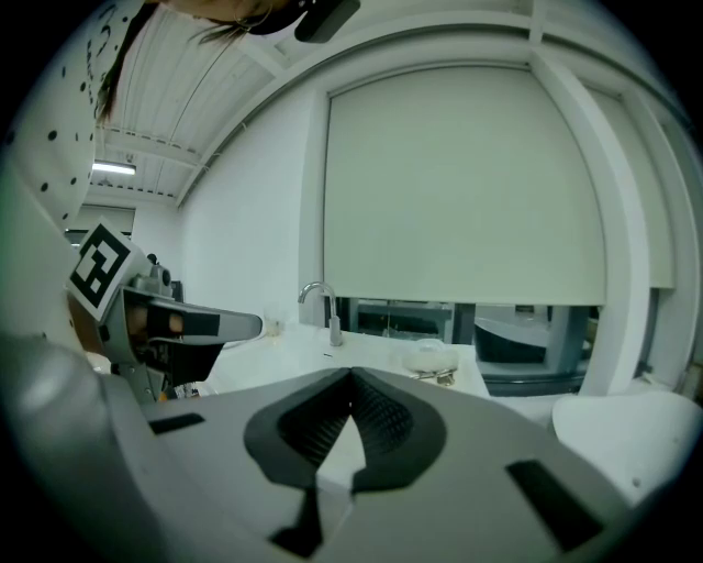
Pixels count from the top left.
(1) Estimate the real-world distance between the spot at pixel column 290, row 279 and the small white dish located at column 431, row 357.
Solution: Roughly 0.716 metres
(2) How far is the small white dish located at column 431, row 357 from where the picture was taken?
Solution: Roughly 0.412 metres
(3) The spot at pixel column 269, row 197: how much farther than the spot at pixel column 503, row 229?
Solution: Roughly 0.349 metres
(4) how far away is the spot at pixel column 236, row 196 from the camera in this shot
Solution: Roughly 1.098 metres
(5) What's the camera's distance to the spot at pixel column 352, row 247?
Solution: Roughly 0.866 metres
